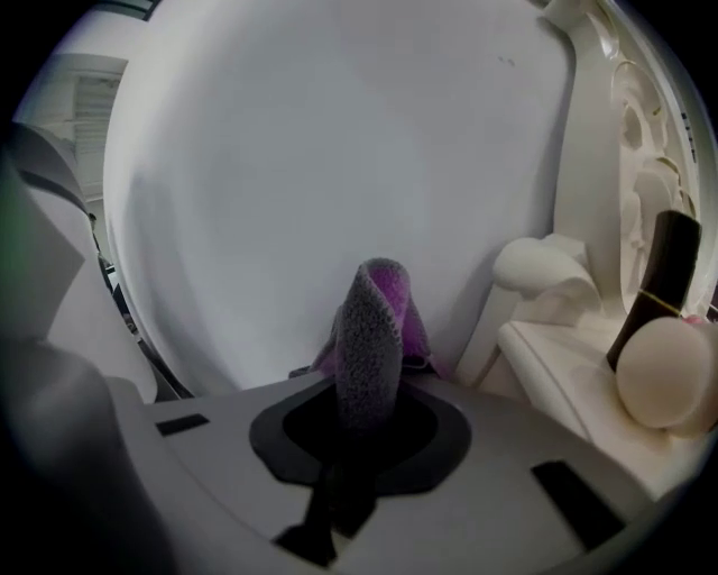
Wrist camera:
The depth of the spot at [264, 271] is 0.127 metres.
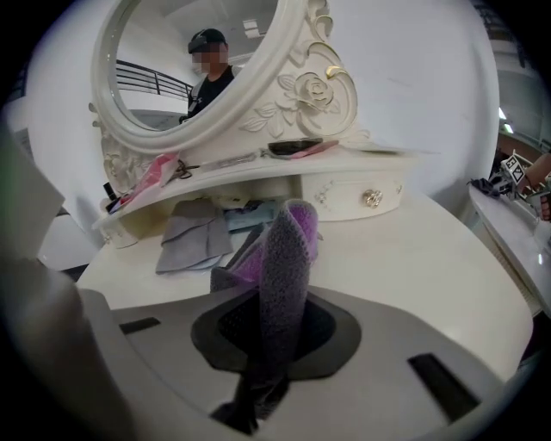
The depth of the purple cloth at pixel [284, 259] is 0.070 metres.
